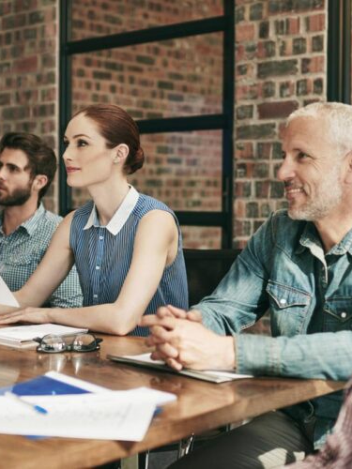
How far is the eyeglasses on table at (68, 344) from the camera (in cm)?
191.6
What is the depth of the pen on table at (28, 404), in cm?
140.0
